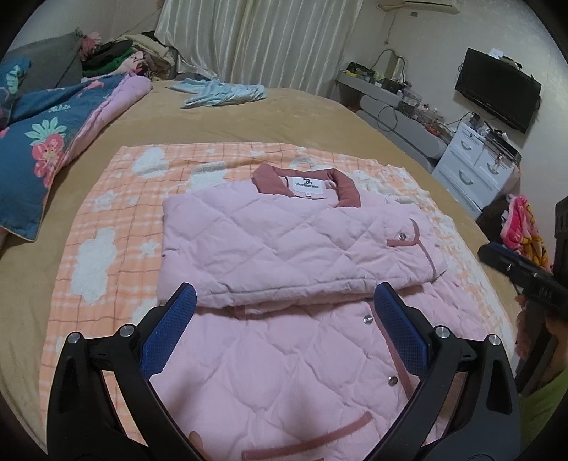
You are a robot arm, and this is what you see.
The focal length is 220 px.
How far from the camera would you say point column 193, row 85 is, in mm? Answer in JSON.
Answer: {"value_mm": 1046}
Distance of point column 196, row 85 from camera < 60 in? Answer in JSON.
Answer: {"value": true}
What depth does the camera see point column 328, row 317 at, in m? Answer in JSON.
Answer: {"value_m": 0.261}
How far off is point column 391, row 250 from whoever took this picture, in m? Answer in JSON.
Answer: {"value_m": 0.333}
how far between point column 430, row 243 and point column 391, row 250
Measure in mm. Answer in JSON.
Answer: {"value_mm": 136}
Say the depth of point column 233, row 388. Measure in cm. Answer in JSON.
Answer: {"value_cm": 17.0}
